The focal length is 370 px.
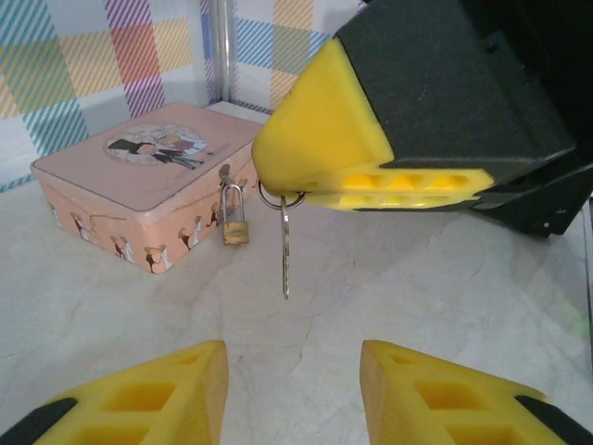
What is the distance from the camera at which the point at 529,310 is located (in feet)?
1.274

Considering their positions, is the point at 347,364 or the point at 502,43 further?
the point at 347,364

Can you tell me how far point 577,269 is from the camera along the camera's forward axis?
44.5 cm

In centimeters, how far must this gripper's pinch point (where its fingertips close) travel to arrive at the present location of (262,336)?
26.2

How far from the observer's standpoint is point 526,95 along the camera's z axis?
83 mm

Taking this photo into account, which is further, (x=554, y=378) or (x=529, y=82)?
(x=554, y=378)

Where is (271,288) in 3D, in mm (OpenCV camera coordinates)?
(-21, 70, 391)

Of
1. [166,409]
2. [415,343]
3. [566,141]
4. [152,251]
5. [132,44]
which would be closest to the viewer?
[166,409]

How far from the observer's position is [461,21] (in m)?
0.084

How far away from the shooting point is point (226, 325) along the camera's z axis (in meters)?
0.351

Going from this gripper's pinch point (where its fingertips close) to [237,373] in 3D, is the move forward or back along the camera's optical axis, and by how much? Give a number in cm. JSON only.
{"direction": "forward", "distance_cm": 22.1}

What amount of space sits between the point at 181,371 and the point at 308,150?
0.190 ft

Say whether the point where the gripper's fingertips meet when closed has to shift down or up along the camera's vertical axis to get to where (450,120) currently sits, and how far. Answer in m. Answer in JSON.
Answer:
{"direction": "up", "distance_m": 0.058}

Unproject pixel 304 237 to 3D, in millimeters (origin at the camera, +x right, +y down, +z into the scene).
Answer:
(17, 18, 461)

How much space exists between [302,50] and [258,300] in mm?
553

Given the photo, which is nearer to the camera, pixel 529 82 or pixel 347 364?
pixel 529 82

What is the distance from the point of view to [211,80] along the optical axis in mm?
827

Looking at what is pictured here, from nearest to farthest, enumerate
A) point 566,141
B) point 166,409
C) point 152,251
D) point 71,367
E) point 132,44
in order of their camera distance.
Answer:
point 166,409 → point 566,141 → point 71,367 → point 152,251 → point 132,44

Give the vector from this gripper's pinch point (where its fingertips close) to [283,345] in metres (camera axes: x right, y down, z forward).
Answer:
(-0.008, 0.078, 0.245)

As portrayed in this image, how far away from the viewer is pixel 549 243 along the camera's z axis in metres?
0.482

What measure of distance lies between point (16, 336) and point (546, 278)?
564 mm

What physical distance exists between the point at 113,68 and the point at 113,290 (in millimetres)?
425

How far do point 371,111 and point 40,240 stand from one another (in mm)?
469

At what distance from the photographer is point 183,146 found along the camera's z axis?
452mm

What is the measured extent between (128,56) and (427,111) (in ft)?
2.241

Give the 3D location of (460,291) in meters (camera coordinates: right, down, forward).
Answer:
(0.190, 0.076, 0.404)

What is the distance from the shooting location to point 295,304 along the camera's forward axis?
376 mm
